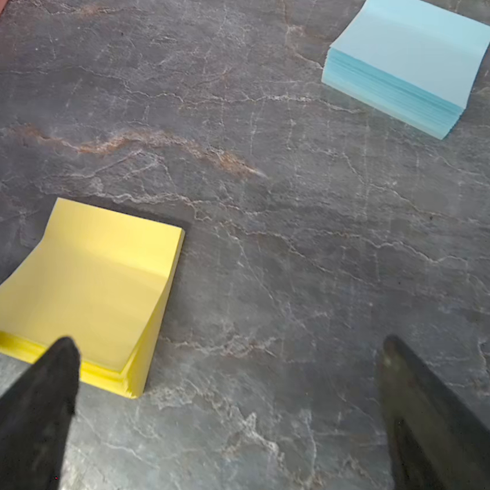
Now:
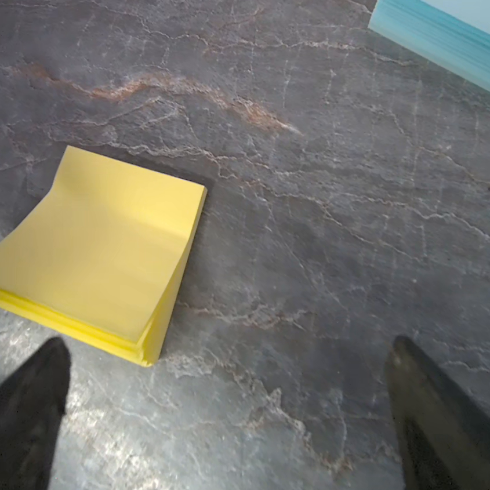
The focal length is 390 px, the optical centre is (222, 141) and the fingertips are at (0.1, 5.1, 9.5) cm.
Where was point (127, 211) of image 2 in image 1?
[112, 254]
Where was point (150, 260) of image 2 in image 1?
[133, 297]
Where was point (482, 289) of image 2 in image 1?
[429, 308]
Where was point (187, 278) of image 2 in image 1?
[168, 314]
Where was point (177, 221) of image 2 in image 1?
[157, 261]
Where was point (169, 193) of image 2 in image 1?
[150, 237]
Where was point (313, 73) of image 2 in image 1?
[275, 123]
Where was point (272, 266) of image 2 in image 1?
[244, 298]
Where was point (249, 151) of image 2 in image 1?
[221, 195]
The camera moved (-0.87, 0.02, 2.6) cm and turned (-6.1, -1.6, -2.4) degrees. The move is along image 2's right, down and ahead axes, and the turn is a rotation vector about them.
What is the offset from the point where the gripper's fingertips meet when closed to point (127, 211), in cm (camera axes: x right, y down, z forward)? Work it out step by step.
In image 1: (112, 254)
Lens distortion: small
Without the rotation = (112, 254) rotated by (6.1, 1.6, 2.4) degrees = (123, 205)
Shift in y = 205 - 211 = -6 px, too small to triangulate
Estimated depth ~ 19.0 cm
Right of the camera ~ -4.7 cm
Down from the camera ~ 3.2 cm
Offset = (right, down, depth) - fingertips = (-4.7, 3.2, 19.0) - (0.1, 5.1, 9.5) = (-4.8, -1.9, 9.5) cm
If I closed now, would that point be between the fingertips? no
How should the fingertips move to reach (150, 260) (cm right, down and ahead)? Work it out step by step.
In image 1: (133, 297)
Lens distortion: small, but non-square pixels can throw off triangulation
Estimated depth ~ 17.1 cm
Right of the camera ~ -3.2 cm
Down from the camera ~ 4.9 cm
Offset = (right, down, depth) - fingertips = (-3.2, 4.9, 17.1) - (0.1, 5.1, 9.5) = (-3.3, -0.2, 7.6) cm
If I closed now, would that point be between the fingertips? no
